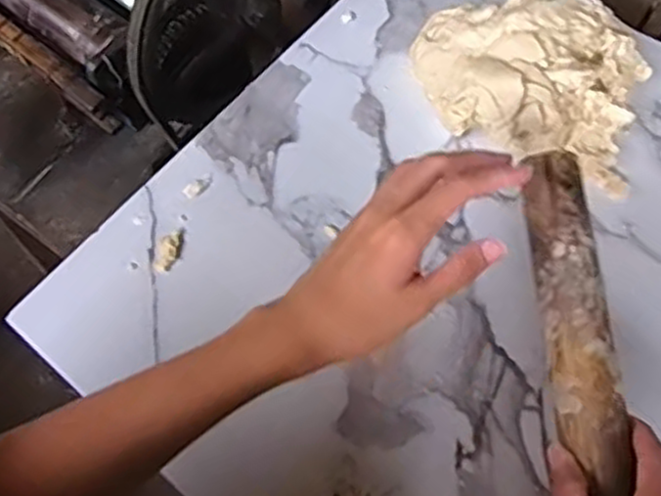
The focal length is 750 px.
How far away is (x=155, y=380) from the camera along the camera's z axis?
0.384m

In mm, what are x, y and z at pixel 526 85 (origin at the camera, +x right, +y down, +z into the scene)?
(136, -115, 524)

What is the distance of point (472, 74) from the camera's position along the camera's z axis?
541 millimetres

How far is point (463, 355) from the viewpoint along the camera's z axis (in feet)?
1.663

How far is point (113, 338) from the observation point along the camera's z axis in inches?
20.90

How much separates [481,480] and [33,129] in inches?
24.92

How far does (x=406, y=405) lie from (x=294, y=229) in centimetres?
14.6

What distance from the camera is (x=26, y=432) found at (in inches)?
14.24

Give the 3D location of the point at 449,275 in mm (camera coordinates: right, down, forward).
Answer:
(60, 12, 392)

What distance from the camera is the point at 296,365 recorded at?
0.386 m

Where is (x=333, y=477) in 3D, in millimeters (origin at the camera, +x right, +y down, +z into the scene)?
(1, 135, 477)

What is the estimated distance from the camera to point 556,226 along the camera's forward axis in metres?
0.431

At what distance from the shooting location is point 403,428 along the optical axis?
489mm

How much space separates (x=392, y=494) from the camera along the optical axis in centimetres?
47.3

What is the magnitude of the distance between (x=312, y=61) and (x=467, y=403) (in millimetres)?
302
